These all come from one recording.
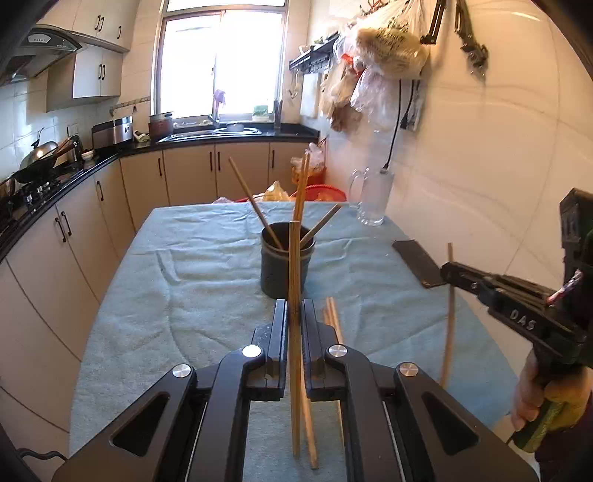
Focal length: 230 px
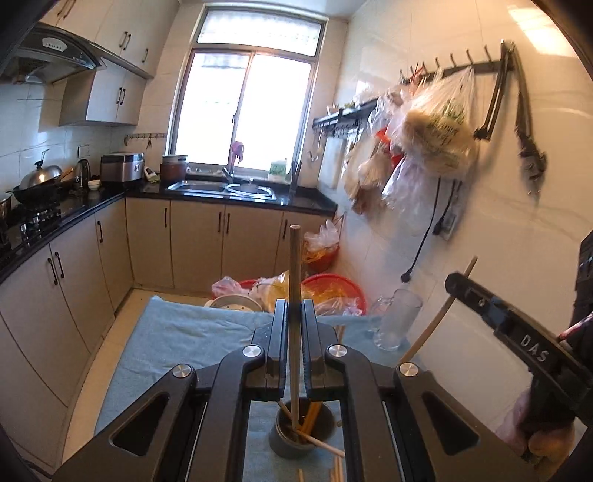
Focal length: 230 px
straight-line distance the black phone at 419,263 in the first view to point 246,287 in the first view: 37.7 cm.
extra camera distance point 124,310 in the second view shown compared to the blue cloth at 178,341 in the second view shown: 81.0 cm.
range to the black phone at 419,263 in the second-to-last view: 46.5 cm.
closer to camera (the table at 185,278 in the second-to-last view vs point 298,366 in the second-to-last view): Point 298,366 in the second-to-last view.
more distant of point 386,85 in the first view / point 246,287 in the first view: Point 386,85 in the first view.
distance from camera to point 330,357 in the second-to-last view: 7.5 cm.
